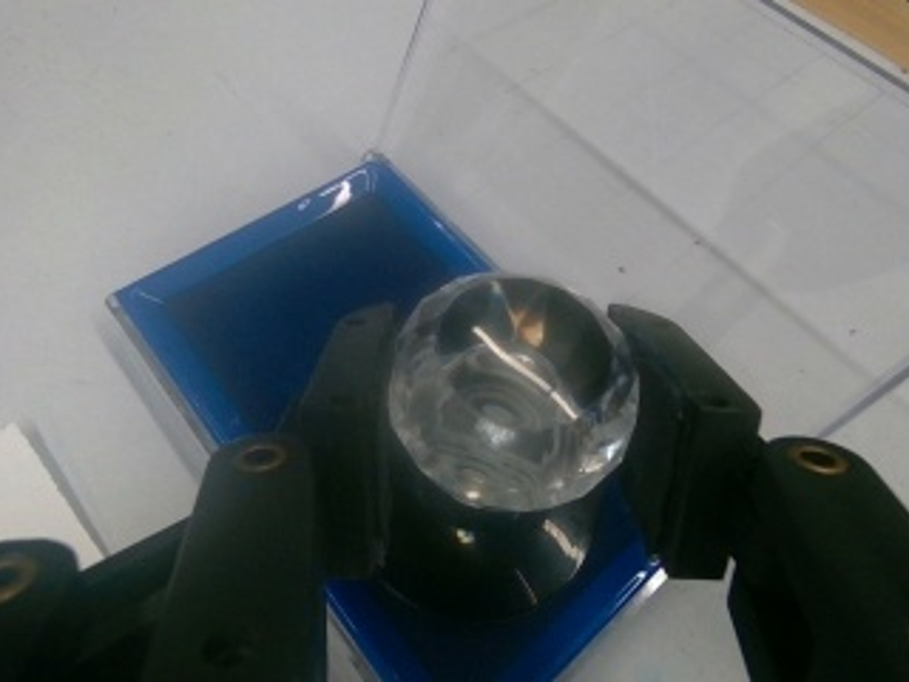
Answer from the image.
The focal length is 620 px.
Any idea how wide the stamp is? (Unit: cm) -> ~3.1 cm.
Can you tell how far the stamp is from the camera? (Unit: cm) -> ~8.6 cm.
